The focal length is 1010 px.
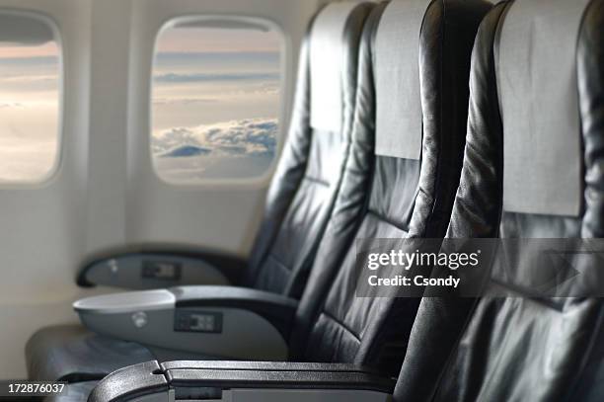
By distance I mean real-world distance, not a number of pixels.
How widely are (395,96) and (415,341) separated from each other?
66 centimetres

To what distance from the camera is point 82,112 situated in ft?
11.6

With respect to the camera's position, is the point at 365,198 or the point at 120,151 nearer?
the point at 365,198

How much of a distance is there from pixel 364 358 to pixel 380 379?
14cm

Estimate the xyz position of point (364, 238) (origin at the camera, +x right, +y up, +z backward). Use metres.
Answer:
(0.17, -0.10, -2.67)

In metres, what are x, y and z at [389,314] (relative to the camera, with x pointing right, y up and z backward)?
(0.20, -0.26, -2.30)

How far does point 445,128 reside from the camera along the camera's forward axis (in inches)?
86.8

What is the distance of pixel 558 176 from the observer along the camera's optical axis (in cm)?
172

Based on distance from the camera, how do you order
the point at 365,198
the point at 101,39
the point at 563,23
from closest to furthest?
the point at 563,23 < the point at 365,198 < the point at 101,39

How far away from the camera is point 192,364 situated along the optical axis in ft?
6.96

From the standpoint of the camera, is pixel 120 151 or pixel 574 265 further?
pixel 120 151

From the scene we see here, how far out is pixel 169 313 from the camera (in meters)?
2.97

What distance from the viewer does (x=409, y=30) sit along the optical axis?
238 cm

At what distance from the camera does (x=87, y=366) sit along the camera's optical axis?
9.37 feet

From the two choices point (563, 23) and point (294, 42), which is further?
point (294, 42)

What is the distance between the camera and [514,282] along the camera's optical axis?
1901 mm

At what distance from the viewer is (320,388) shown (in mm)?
2094

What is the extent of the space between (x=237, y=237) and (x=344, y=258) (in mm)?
1030

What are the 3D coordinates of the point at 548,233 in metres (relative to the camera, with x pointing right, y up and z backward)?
(0.43, -0.06, -1.78)

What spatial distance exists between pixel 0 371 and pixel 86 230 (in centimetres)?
57

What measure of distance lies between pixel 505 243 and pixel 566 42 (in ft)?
1.38

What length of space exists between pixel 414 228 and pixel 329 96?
2.89ft

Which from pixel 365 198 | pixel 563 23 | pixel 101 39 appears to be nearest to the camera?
pixel 563 23
